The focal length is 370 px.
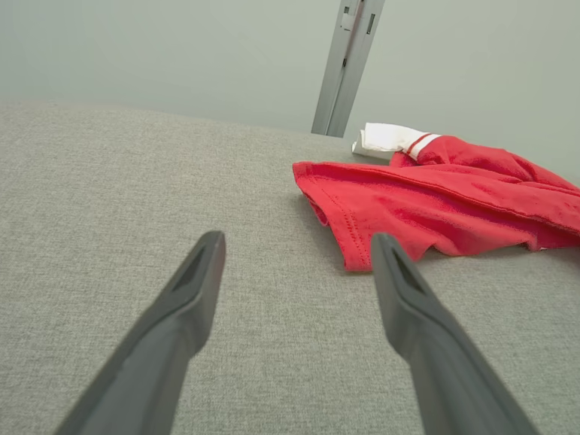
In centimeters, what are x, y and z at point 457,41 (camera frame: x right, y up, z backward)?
(33.4, 35.2, -72.8)

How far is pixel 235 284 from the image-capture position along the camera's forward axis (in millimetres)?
233

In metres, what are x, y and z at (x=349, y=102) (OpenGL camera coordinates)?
(0.126, 0.244, -0.780)

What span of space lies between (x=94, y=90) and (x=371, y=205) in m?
0.684

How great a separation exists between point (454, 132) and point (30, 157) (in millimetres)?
815

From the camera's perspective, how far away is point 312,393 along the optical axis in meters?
0.189

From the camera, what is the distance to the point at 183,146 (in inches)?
14.53

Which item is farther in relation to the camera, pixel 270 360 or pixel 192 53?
pixel 192 53

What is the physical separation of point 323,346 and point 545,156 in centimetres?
94.8

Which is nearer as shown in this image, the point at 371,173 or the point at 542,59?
the point at 371,173

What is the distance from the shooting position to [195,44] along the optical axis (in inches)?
27.13

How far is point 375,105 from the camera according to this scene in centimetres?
78.8

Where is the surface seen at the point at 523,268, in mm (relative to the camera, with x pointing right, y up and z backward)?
(197, -43, -305)

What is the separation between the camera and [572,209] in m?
0.312

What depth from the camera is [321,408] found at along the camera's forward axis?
7.30 inches

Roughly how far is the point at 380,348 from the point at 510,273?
0.152m

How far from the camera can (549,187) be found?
1.091 ft

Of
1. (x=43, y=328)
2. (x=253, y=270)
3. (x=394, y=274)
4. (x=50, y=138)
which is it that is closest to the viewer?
(x=394, y=274)

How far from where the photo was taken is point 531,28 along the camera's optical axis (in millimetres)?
726

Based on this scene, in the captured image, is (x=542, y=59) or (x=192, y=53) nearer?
(x=192, y=53)

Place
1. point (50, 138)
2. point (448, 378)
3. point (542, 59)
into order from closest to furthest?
point (448, 378)
point (50, 138)
point (542, 59)

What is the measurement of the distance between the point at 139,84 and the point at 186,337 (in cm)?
75.9

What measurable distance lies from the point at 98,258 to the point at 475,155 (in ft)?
1.093
